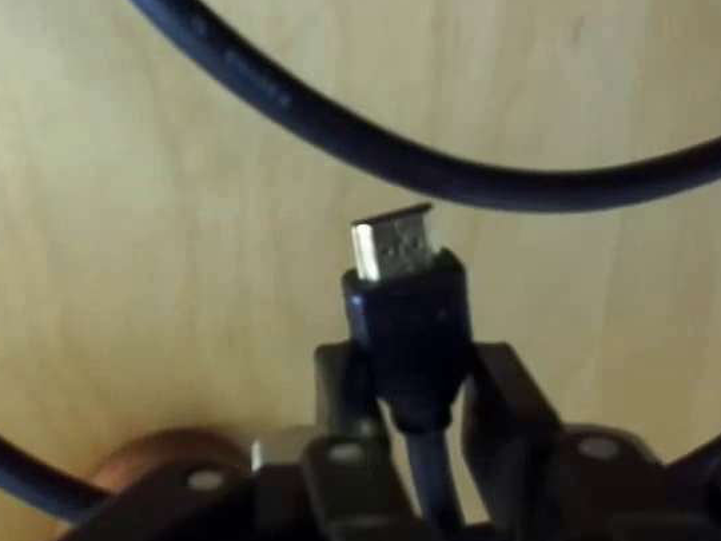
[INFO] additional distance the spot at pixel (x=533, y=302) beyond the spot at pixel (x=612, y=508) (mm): 152
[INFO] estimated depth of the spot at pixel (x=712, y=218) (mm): 276
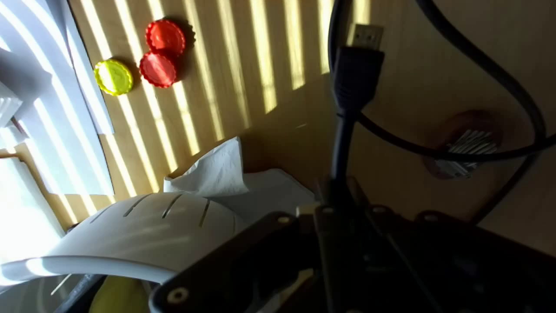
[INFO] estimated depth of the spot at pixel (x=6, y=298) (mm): 217
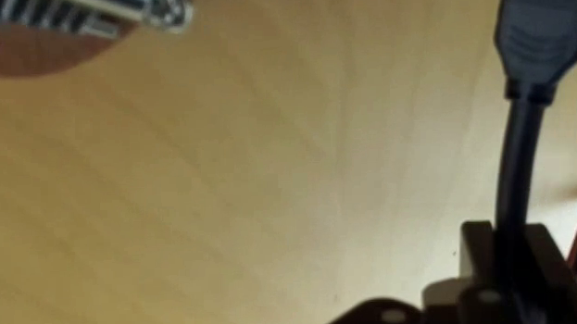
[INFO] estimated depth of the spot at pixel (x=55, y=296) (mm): 162
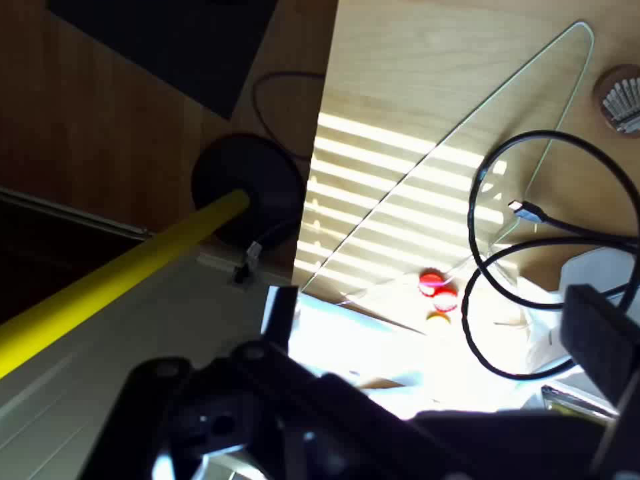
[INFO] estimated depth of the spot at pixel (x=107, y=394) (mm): 1034
